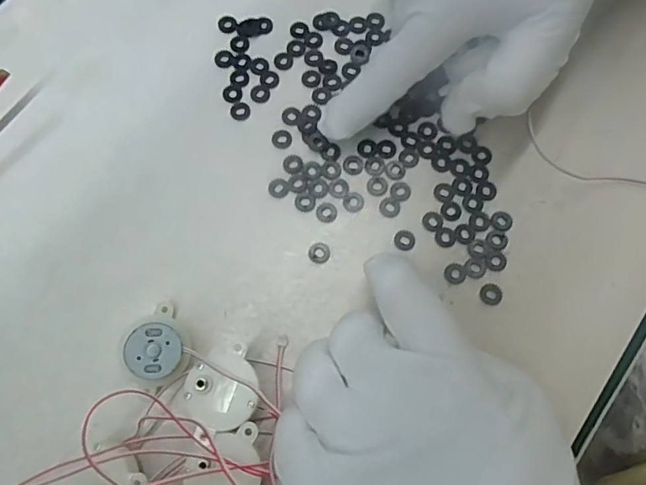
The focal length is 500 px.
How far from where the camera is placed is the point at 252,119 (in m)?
0.27

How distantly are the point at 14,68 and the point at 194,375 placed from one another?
0.660 ft

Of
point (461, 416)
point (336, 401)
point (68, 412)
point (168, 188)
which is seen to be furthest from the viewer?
point (168, 188)

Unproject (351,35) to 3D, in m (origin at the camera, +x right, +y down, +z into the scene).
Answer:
(0.016, -0.118, 0.286)

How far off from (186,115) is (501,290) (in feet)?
0.62

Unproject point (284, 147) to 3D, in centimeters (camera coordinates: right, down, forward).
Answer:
(-2.1, -5.1, 26.9)

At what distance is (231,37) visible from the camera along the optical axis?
284 mm

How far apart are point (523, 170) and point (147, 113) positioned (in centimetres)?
20.4

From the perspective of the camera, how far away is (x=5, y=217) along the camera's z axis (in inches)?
10.10

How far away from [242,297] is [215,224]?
4.1 centimetres

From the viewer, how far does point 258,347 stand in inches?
9.59

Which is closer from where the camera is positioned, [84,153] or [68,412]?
[68,412]

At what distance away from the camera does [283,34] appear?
286 millimetres

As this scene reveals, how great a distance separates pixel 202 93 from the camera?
0.28 metres

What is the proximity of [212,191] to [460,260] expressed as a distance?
0.13 meters

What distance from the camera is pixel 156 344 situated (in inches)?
8.58

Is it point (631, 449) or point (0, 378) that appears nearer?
point (0, 378)

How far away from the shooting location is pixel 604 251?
25.3cm

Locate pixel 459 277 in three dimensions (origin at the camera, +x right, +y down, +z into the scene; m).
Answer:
(0.069, 0.018, 0.252)

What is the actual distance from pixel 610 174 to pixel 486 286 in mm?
89

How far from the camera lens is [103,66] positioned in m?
0.28

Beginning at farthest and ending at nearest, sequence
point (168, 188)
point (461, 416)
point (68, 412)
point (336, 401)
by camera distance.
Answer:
1. point (168, 188)
2. point (68, 412)
3. point (336, 401)
4. point (461, 416)

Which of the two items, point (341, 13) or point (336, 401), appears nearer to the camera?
point (336, 401)
